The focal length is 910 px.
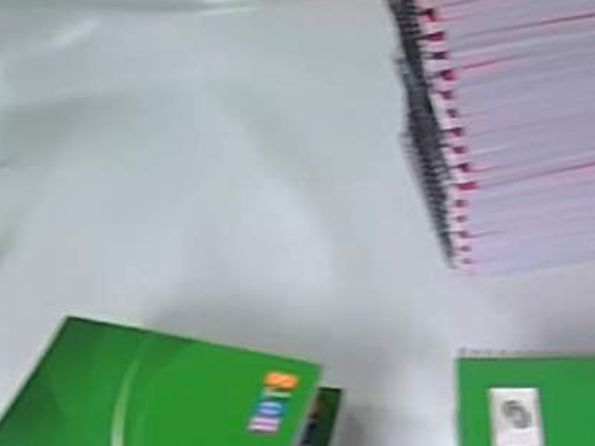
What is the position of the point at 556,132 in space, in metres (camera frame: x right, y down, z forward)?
(0.130, -0.045, 0.448)

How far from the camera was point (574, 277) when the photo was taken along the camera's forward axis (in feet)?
1.664

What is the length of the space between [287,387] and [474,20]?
183 mm

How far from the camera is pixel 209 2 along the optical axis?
0.827 m

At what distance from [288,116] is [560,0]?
0.841 ft

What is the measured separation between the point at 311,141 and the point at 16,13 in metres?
0.364

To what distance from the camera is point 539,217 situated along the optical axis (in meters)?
0.481

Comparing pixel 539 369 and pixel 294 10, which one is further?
pixel 294 10

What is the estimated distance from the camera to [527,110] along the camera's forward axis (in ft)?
1.423

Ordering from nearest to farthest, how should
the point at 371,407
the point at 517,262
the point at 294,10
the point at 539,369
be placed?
the point at 539,369 → the point at 371,407 → the point at 517,262 → the point at 294,10

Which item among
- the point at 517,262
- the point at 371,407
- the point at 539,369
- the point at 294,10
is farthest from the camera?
the point at 294,10

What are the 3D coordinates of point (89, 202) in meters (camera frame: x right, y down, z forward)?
(-0.129, -0.014, 0.580)

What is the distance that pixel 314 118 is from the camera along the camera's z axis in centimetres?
61.1

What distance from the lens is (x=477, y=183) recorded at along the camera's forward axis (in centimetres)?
46.1

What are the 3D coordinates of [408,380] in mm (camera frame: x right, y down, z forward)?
(57, 79, 467)

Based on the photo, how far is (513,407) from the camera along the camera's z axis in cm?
37.5

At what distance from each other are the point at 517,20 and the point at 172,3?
488 millimetres

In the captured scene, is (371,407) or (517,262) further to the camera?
(517,262)

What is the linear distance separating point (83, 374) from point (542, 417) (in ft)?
0.664

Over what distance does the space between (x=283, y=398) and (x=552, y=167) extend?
0.181 metres

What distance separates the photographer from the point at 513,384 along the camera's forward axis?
384 millimetres

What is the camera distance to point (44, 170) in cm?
59.2

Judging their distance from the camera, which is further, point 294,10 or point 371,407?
point 294,10
